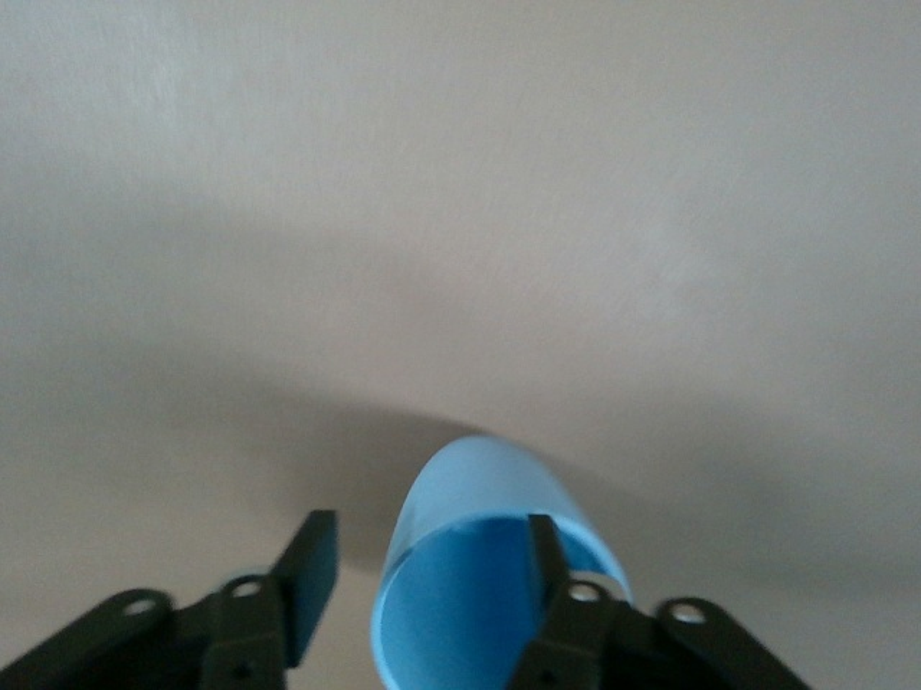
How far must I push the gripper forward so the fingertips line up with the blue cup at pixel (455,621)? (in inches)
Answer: 1.9
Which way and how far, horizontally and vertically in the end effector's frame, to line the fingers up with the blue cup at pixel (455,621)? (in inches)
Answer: 0.3 to the right, 1.9 down
